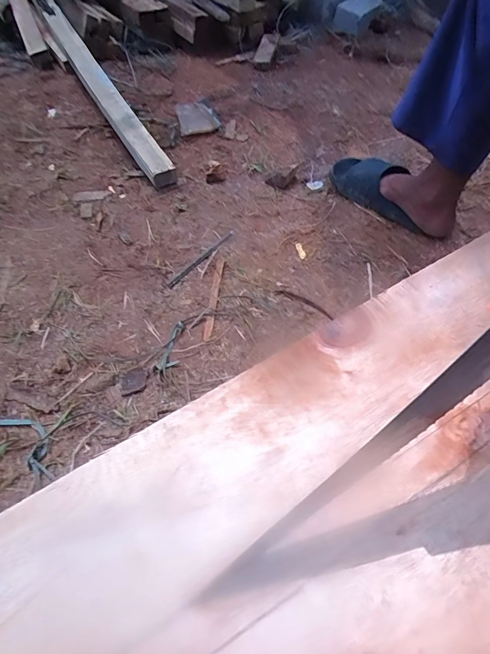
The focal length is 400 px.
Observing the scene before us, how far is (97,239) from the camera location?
860 millimetres

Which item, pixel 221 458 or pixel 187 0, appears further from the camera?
pixel 187 0

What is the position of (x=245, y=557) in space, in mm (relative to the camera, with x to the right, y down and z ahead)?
(1, 183, 315)

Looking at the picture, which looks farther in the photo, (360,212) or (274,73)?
(274,73)

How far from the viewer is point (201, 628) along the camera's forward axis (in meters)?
0.29

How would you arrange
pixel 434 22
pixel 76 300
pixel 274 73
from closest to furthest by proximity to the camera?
pixel 76 300 → pixel 274 73 → pixel 434 22

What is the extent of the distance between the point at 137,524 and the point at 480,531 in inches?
10.88

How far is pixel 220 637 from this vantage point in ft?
0.95

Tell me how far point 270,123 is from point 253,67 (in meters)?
0.40

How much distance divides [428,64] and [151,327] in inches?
23.35

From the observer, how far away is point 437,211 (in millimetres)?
757

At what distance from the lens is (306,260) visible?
0.78m

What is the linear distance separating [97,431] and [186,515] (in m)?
0.33

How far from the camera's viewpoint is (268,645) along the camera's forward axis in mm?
282

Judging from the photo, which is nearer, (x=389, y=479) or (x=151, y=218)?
(x=389, y=479)

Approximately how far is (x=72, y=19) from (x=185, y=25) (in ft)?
1.22

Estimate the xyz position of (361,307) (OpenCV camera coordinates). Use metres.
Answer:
(0.130, -0.022, 0.439)

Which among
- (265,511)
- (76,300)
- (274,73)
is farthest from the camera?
(274,73)

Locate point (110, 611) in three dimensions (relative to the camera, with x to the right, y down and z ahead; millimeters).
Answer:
(-104, 218, 303)

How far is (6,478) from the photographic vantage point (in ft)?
1.88

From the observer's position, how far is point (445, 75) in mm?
562

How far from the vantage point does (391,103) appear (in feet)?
3.74

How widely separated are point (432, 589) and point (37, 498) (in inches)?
13.11
